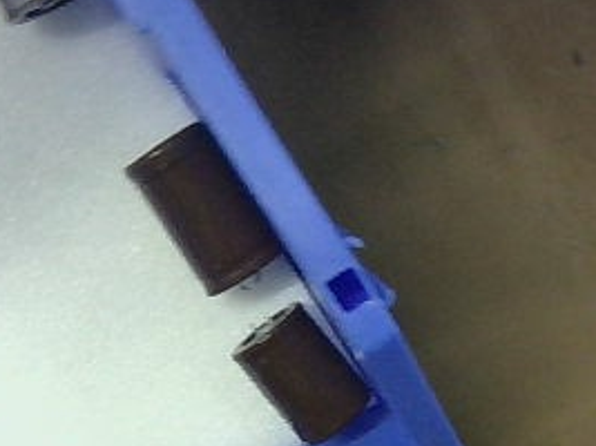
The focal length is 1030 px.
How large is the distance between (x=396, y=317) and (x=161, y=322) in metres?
0.093

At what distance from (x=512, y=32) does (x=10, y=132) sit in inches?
7.29

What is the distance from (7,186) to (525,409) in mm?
213

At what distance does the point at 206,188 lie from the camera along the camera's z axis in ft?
1.088

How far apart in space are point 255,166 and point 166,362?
0.499 ft

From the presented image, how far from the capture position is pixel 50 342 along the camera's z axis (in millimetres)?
362

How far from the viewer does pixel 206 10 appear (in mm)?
386

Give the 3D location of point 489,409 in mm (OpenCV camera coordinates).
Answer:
(76, 74, 403)

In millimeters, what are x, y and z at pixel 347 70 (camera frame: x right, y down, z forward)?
(18, -56, 391)

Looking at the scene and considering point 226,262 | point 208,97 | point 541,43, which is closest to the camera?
point 208,97

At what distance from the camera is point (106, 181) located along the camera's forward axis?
1.177 feet

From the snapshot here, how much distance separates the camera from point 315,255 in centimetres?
22.8

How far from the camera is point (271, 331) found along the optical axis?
0.343 metres

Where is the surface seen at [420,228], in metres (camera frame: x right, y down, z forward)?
(0.047, 0.002, 0.397)

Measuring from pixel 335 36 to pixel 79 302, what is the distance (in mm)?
135

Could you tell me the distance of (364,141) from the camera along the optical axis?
39.3 cm

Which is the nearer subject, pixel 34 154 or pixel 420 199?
pixel 34 154

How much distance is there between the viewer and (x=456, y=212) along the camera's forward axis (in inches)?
15.63

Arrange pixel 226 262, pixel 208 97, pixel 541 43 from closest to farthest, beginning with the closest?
pixel 208 97 → pixel 226 262 → pixel 541 43

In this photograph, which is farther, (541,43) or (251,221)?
(541,43)

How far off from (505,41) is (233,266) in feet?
0.460

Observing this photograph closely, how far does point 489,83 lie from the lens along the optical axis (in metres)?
0.394
